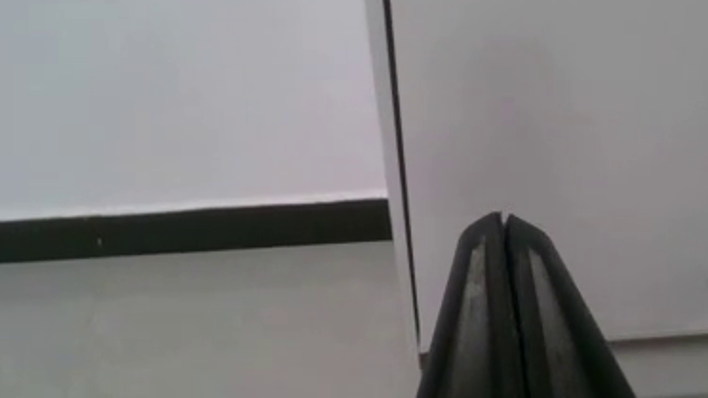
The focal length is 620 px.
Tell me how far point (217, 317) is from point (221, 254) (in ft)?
0.259

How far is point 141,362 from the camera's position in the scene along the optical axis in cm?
63.8

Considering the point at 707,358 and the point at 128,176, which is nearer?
the point at 707,358

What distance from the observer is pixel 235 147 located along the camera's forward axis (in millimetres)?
636

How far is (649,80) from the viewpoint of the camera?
29.0 centimetres

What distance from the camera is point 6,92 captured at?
1.995 feet

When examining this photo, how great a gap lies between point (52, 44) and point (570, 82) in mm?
456

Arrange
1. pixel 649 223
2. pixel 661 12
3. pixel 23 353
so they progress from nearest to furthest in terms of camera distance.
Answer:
1. pixel 661 12
2. pixel 649 223
3. pixel 23 353

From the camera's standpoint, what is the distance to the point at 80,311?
68.9 cm

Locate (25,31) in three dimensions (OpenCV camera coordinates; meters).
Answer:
(-0.266, -0.135, 0.568)

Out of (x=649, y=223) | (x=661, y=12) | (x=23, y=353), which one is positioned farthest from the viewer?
(x=23, y=353)

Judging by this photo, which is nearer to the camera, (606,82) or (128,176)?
(606,82)

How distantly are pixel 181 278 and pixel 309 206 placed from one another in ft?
0.529

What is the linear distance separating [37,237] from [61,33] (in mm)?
251

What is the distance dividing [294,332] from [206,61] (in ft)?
0.879

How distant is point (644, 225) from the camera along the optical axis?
360 millimetres

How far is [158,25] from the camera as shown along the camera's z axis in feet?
1.828

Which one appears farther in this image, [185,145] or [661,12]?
[185,145]

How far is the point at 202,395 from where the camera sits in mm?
606

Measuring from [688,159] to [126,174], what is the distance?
0.533 m

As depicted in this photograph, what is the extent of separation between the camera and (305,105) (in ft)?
1.965

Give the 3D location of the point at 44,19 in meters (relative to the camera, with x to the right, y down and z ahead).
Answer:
(-0.248, -0.143, 0.561)

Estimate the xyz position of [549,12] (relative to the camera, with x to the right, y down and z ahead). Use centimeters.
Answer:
(8.5, -8.2, 27.1)
